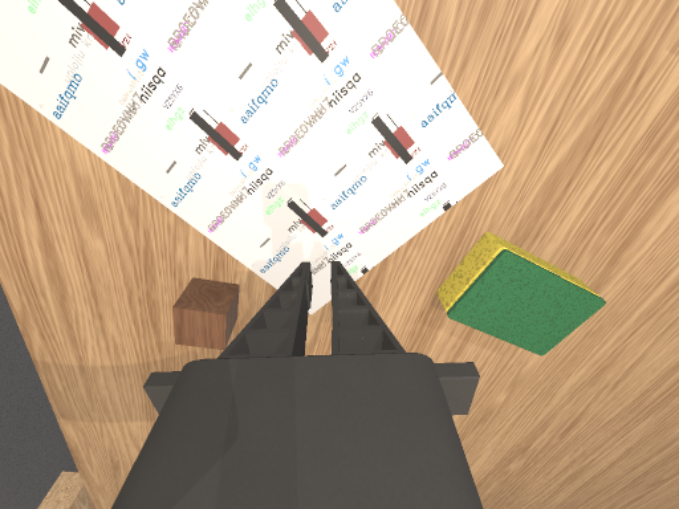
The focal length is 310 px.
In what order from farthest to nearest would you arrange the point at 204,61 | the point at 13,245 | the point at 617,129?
the point at 13,245 > the point at 617,129 > the point at 204,61

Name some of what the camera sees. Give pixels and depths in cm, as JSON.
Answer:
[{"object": "cube", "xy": [206, 313], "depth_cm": 24.4}, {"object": "sponge", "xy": [516, 296], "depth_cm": 24.9}]

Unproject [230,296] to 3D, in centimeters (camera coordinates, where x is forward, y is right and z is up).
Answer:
(26.5, -9.5, -3.6)

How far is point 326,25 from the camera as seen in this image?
185 mm

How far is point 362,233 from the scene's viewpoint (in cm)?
25.7

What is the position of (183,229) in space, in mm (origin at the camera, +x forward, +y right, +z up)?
(252, -128, 20)

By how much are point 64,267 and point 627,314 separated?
539 millimetres

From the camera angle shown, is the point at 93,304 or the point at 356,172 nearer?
the point at 356,172

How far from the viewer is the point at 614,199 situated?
247 millimetres

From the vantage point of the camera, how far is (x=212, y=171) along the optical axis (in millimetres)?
228

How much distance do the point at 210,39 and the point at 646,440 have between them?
27.51 inches

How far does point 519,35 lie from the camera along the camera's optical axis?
7.47 inches

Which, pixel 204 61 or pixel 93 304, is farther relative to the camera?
pixel 93 304

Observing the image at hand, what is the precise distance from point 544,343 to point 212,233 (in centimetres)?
30.9

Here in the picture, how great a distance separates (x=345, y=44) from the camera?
0.190 metres

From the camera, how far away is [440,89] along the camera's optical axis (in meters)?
0.204

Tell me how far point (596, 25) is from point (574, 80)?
0.029 metres

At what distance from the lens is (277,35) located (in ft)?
0.612
